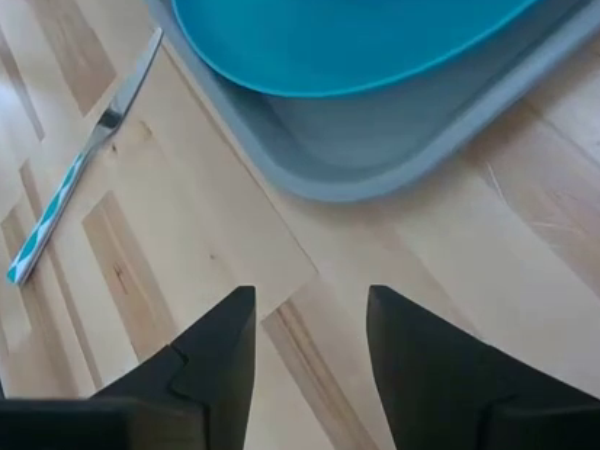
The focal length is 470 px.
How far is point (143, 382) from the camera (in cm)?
6.2
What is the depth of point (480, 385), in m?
0.06
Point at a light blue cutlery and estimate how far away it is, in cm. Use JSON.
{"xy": [111, 119], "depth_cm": 36.0}
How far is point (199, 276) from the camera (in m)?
0.29
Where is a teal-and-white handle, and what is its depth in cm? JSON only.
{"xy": [34, 247], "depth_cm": 37.3}
